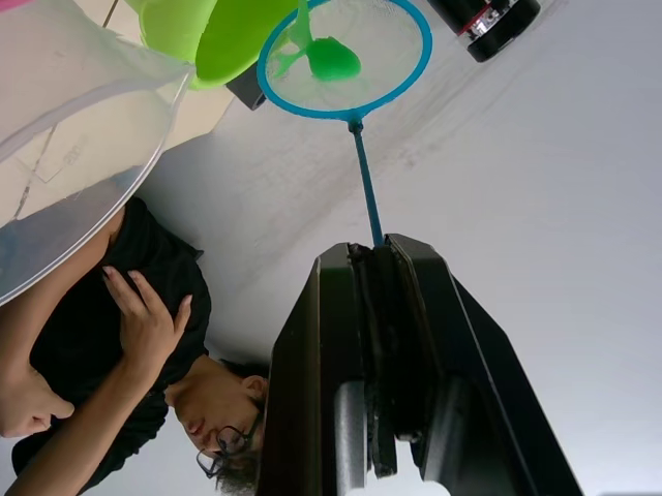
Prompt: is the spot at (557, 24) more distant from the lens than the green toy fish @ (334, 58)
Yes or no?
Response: yes

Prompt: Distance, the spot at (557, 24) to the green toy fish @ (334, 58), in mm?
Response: ~494 mm

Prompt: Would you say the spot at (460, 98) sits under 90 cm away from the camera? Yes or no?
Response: yes

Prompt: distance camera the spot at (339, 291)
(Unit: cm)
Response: ~6.9 cm

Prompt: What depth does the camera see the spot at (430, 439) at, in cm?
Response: ~6.3 cm

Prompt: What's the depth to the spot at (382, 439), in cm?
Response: ~6.8 cm

